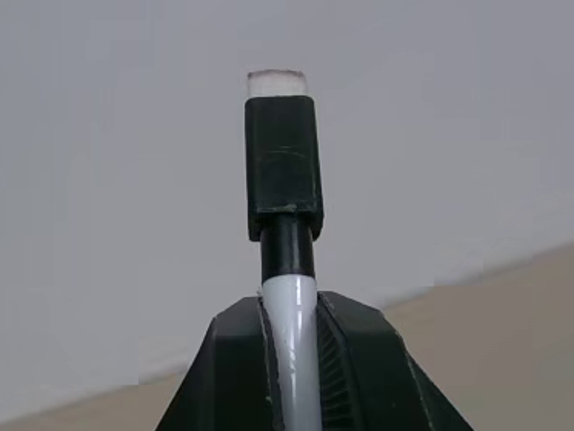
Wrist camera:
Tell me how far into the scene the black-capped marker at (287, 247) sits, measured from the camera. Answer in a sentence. It's roughly 0.101 m from the lens.
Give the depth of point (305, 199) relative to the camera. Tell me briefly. Roughly 0.104 m.
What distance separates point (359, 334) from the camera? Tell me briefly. Roughly 0.077 m.
